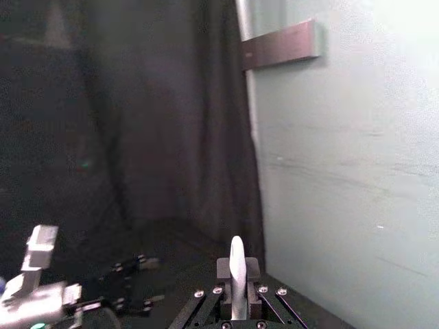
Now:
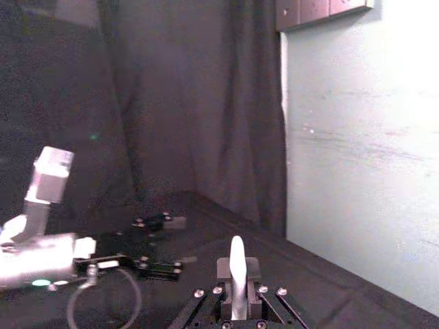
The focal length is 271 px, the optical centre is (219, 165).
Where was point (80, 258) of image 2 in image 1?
[68, 304]
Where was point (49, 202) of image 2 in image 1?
[39, 268]
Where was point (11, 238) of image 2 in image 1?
[12, 295]
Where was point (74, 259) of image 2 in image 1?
[63, 305]
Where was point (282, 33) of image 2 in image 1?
[249, 71]
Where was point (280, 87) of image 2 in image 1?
[250, 119]
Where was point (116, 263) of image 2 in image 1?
[99, 305]
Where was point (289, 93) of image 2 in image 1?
[257, 124]
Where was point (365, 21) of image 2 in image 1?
[315, 66]
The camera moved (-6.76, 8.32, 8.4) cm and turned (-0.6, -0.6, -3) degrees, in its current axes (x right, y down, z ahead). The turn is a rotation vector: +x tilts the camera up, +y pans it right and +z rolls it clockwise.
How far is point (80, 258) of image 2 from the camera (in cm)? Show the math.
Same point in image 1: (68, 304)
Lens distortion: small
Without the rotation = (68, 304) rotated by (0.6, 0.6, 3) degrees = (66, 292)
Disparity in y = 292 - 258 = 34 px
Pixels from centre = 292 - 165 = 127 px
Depth = (focal length * move down - pixels from centre * move ahead) / disparity = (271 * 8.32 - 127 * 8.4) / 34 = (2254.72 - 1066.8) / 34 = 1187.92 / 34 = 34.9 cm
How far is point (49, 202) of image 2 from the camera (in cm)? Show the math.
Same point in image 1: (39, 268)
Lens distortion: small
Without the rotation = (39, 268) rotated by (0.6, 0.6, 3) degrees = (39, 255)
Disparity in y = 255 - 202 = 53 px
Pixels from centre = 255 - 165 = 90 px
Depth = (focal length * move down - pixels from centre * move ahead) / disparity = (271 * 8.32 - 90 * 8.4) / 53 = (2254.72 - 756) / 53 = 1498.72 / 53 = 28.3 cm
